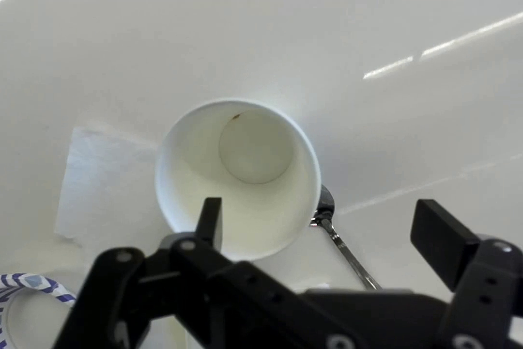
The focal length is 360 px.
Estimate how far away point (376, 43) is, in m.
0.264
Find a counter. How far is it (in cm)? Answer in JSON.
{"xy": [387, 131], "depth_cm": 27.8}
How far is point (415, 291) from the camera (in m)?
0.308
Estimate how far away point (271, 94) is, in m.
0.283
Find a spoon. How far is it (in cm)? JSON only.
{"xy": [346, 246], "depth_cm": 30.4}
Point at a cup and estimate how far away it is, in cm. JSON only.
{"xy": [239, 186], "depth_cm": 30.2}
